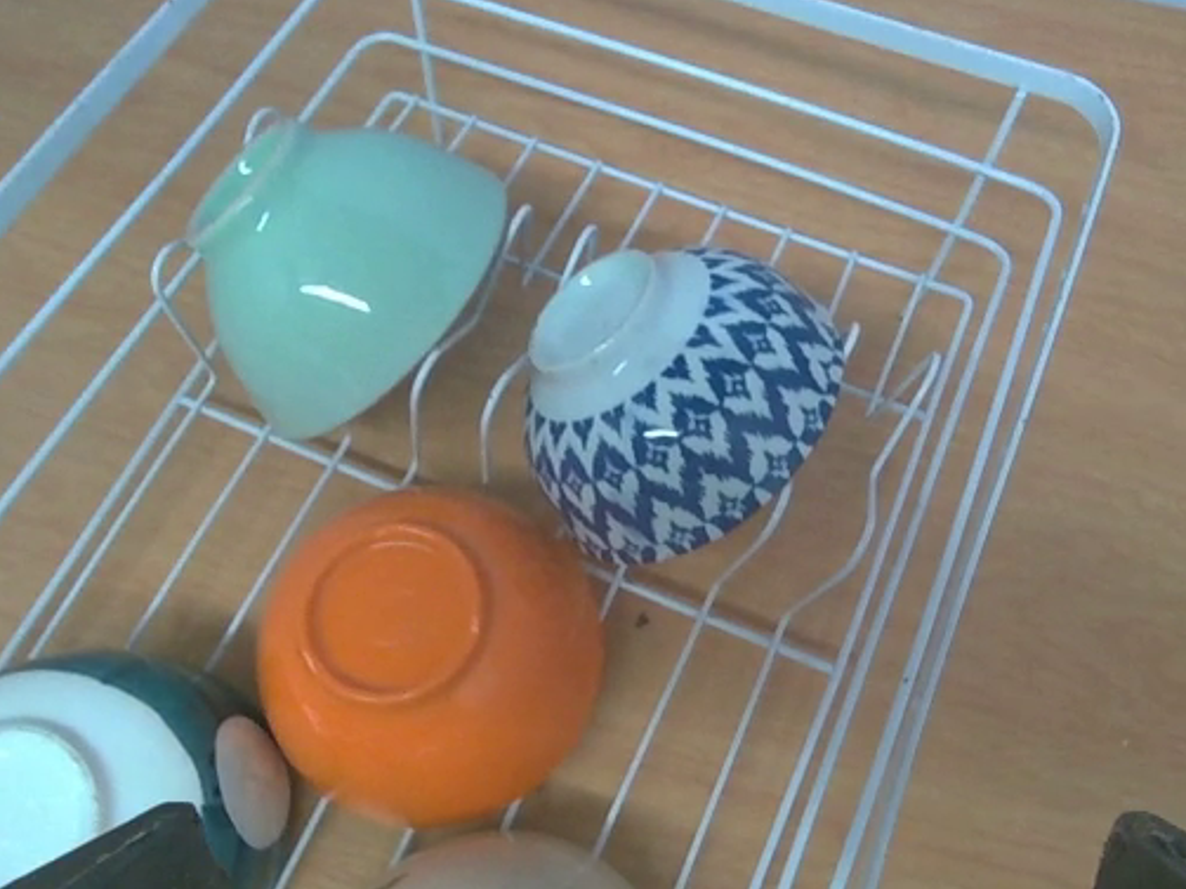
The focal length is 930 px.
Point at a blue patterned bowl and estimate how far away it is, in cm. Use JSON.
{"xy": [687, 369], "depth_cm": 26.6}
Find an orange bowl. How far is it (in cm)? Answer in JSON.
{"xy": [430, 628], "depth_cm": 27.3}
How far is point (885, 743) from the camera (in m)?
0.325
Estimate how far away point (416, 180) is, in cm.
29.6
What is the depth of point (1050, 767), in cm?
32.6
